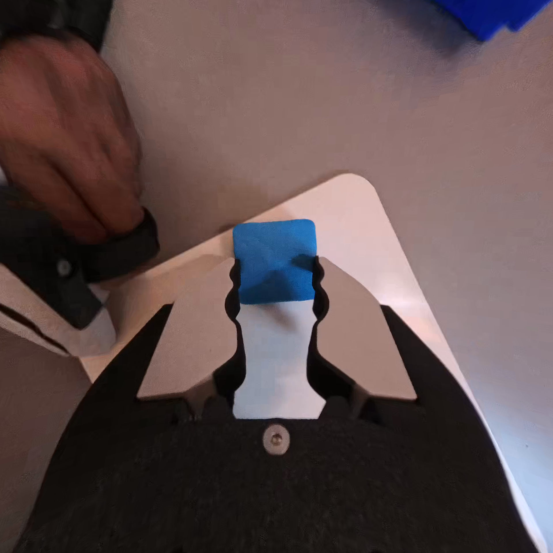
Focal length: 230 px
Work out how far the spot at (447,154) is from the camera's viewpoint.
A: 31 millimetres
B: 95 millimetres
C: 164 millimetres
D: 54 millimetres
C: 164 millimetres
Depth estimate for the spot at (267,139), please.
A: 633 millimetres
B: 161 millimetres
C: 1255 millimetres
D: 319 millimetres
B: 161 millimetres
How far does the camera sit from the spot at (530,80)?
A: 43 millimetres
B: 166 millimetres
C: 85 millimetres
B: 166 millimetres
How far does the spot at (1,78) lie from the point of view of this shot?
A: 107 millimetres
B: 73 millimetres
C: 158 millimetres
B: 73 millimetres
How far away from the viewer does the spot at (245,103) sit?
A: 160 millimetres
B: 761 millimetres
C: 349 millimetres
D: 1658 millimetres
A: 160 millimetres
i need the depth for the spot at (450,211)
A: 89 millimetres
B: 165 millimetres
B: 165 millimetres
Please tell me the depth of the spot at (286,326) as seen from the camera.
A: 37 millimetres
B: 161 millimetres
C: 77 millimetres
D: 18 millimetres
B: 161 millimetres
